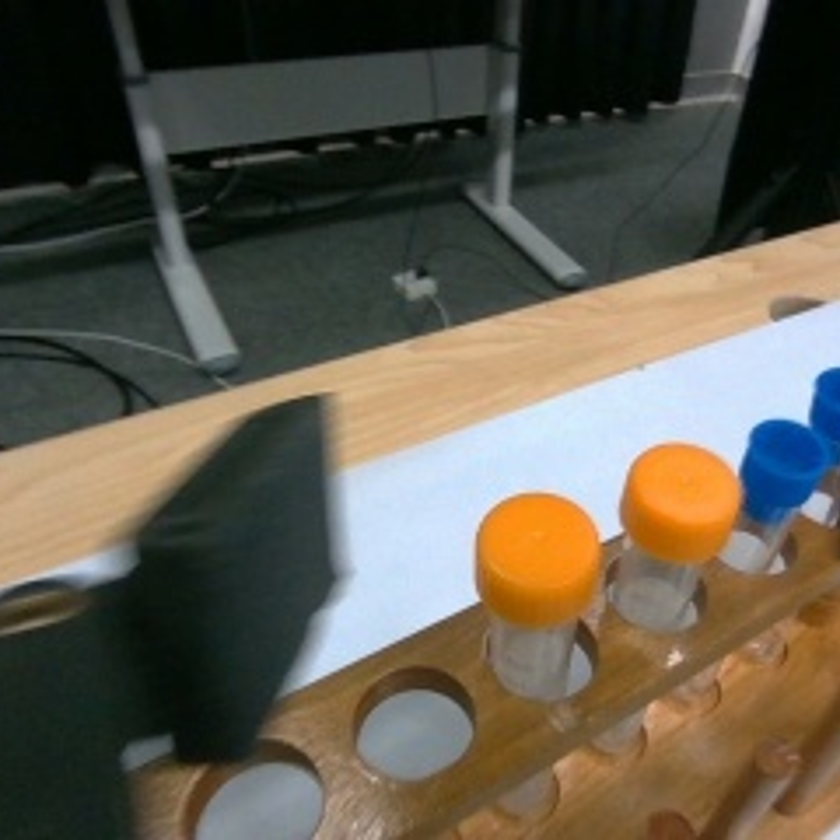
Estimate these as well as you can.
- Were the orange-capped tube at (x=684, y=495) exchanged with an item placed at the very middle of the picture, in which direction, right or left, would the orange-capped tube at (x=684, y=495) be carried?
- left
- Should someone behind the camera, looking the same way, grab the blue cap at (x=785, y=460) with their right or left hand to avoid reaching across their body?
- right
